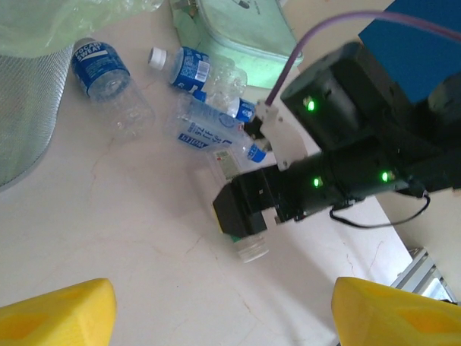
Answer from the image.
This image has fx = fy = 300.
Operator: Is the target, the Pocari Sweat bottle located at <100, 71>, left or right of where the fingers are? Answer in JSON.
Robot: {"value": "left"}
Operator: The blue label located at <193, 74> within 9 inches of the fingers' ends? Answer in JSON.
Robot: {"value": false}
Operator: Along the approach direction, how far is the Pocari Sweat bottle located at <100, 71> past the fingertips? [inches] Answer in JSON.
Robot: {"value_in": 12.7}
